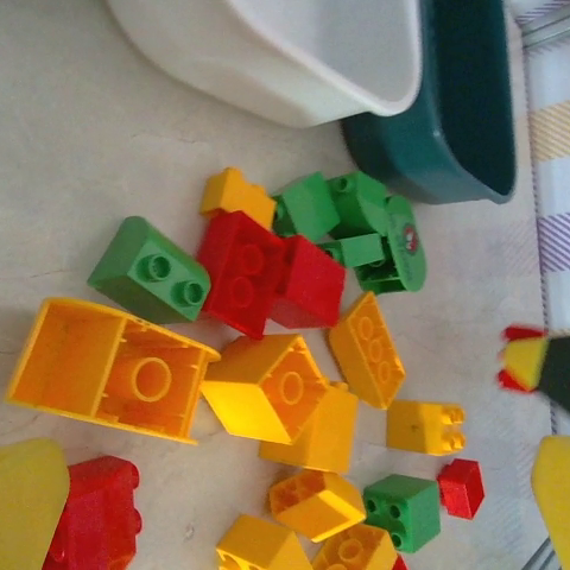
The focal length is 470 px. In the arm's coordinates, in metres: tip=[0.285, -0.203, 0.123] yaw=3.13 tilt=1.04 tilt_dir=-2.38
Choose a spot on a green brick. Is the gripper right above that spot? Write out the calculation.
Green brick: pixel (144, 272)
Spot straight below the gripper: (127, 438)
Error right in the picture ≈ 0.009 m
Error up in the picture ≈ 0.052 m
Picture right, in the arm's axes = (cos(yaw), sin(yaw)) = (cos(3.13), sin(3.13)) = (-1.000, 0.012)
Picture up, in the arm's axes = (-sin(yaw), cos(yaw)) = (-0.012, -1.000)
Move = error right * picture right + error up * picture up = 0.009 * (-1.000, 0.012) + 0.052 * (-0.012, -1.000) = (-0.010, -0.052) m
New position = tip + move = (0.285, -0.203) + (-0.010, -0.052) = (0.275, -0.255) m
Length of the move = sqrt((-0.010)^2 + (-0.052)^2) = 0.053 m
Lined up (within 0.02 m)? 0.053 >= 0.02, so no
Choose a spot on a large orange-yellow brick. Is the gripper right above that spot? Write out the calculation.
Large orange-yellow brick: pixel (316, 504)
Spot straight below the gripper: (127, 438)
Error right in the picture ≈ 0.107 m
Error up in the picture ≈ -0.041 m
Picture right, in the arm's axes = (cos(yaw), sin(yaw)) = (cos(3.13), sin(3.13)) = (-1.000, 0.012)
Picture up, in the arm's axes = (-sin(yaw), cos(yaw)) = (-0.012, -1.000)
Move = error right * picture right + error up * picture up = 0.107 * (-1.000, 0.012) + (-0.041) * (-0.012, -1.000) = (-0.107, 0.042) m
New position = tip + move = (0.285, -0.203) + (-0.107, 0.042) = (0.178, -0.161) m
Length of the move = sqrt((-0.107)^2 + 0.042^2) = 0.115 m
Lined up (within 0.02 m)? 0.115 >= 0.02, so no
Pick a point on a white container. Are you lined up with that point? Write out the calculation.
White container: pixel (295, 62)
Spot straight below the gripper: (127, 438)
Error right in the picture ≈ 0.042 m
Error up in the picture ≈ 0.132 m
Picture right, in the arm's axes = (cos(yaw), sin(yaw)) = (cos(3.13), sin(3.13)) = (-1.000, 0.012)
Picture up, in the arm's axes = (-sin(yaw), cos(yaw)) = (-0.012, -1.000)
Move = error right * picture right + error up * picture up = 0.042 * (-1.000, 0.012) + 0.132 * (-0.012, -1.000) = (-0.044, -0.131) m
New position = tip + move = (0.285, -0.203) + (-0.044, -0.131) = (0.241, -0.334) m
Length of the move = sqrt((-0.044)^2 + (-0.131)^2) = 0.138 m
Lined up (within 0.02 m)? 0.138 >= 0.02, so no
